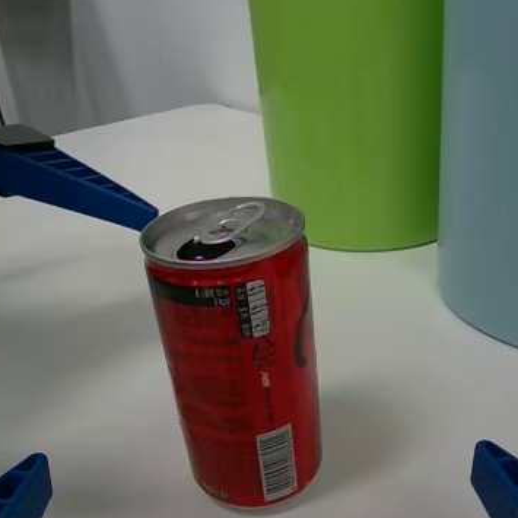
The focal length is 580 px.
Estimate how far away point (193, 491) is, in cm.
22.3
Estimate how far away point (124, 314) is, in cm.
35.0
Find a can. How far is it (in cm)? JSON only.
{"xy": [231, 302], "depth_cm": 16.4}
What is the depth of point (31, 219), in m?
0.521
